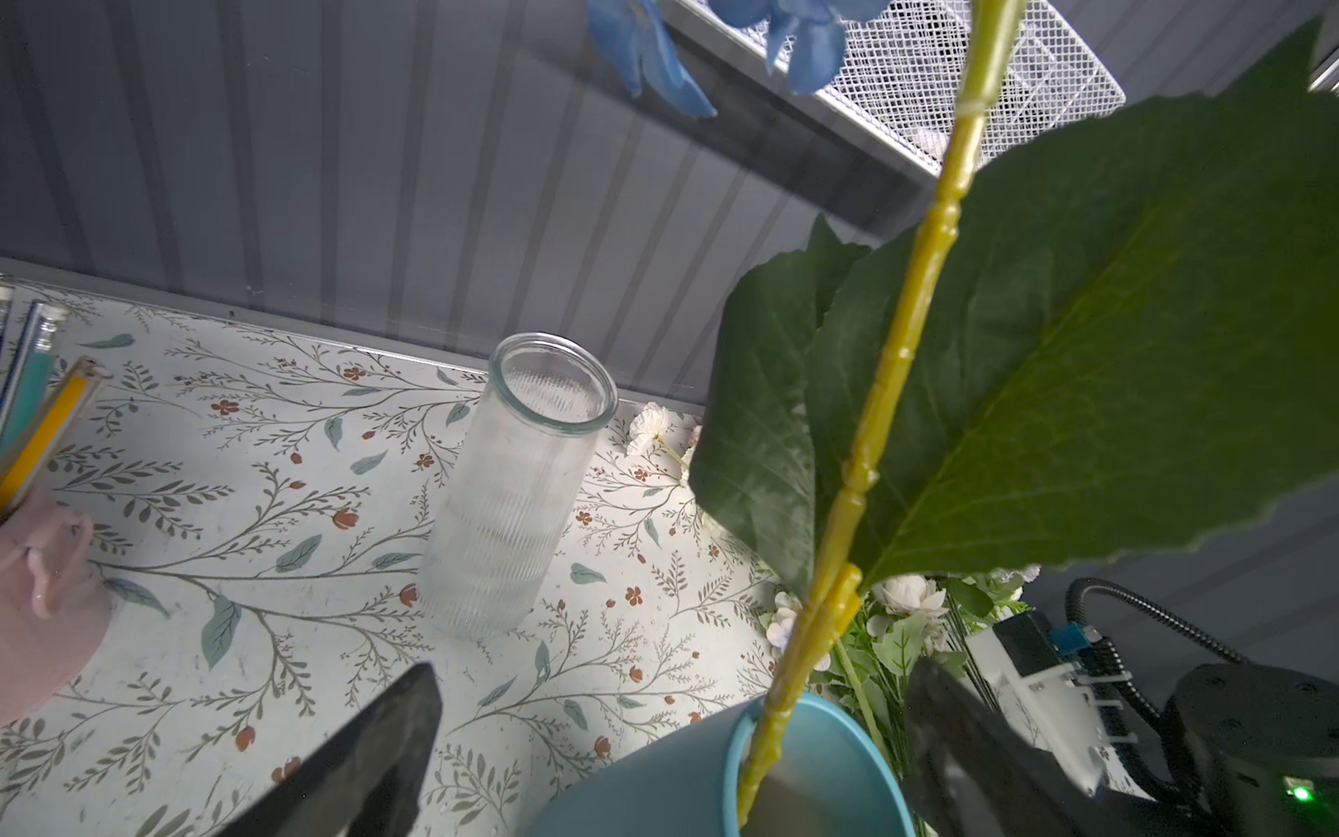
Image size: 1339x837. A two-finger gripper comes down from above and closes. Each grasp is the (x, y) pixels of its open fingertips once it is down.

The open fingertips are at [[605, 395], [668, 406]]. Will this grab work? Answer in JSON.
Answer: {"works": false, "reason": "misses"}

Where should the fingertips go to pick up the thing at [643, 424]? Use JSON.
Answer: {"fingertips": [[612, 423], [677, 432]]}

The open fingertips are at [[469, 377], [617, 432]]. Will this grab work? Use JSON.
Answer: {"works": true}

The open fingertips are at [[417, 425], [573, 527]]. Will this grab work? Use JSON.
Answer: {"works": false, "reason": "slips"}

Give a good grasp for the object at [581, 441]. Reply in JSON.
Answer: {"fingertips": [[455, 399], [615, 462]]}

